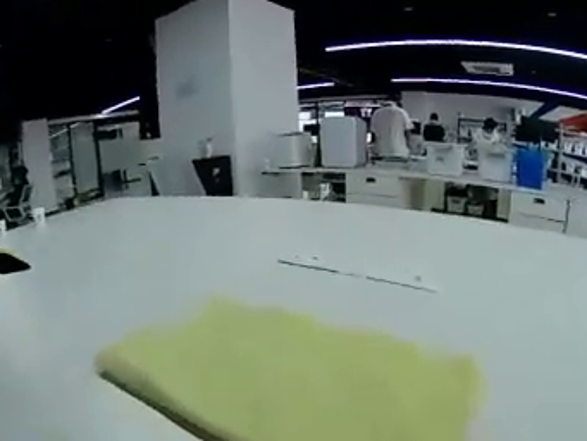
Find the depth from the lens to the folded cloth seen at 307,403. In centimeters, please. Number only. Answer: 28.2
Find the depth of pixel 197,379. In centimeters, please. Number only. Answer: 32.1
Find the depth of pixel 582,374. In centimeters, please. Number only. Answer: 27.5
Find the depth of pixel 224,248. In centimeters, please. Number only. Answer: 76.6
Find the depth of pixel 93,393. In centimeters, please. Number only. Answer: 29.6
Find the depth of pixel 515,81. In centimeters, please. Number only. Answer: 536.5
